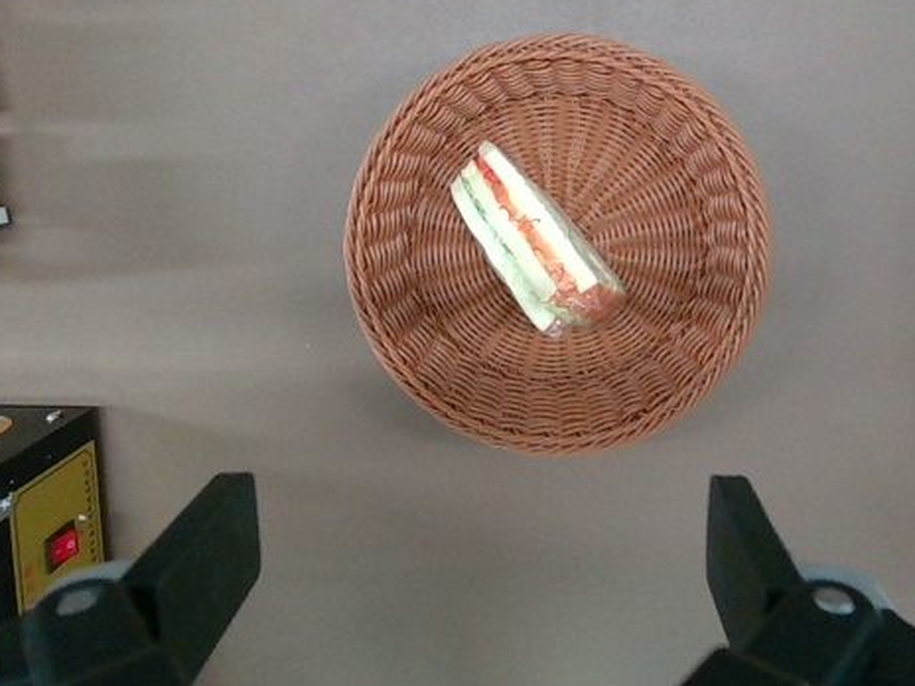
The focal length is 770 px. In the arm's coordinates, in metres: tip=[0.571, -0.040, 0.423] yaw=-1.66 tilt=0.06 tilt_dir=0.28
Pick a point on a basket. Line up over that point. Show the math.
Basket: at (626, 142)
Where the gripper would land: (534, 273)
Gap right in the image: about 0.065 m
Gap up in the image: about 0.079 m
Image right, in the arm's axes = (cos(yaw), sin(yaw)) = (cos(-1.66), sin(-1.66)) = (-0.089, -0.996)
Image up, in the arm's axes = (-sin(yaw), cos(yaw)) = (0.996, -0.089)
Move = gap right * image right + gap up * image up = 0.065 * (-0.089, -0.996) + 0.079 * (0.996, -0.089) = (0.073, -0.072) m
Target = tip + move = (0.571, -0.040) + (0.073, -0.072) = (0.644, -0.112) m
Length of the move = sqrt(0.073^2 + (-0.072)^2) = 0.103 m
Lined up to begin with (within 0.02 m)? 0.103 >= 0.02, so no
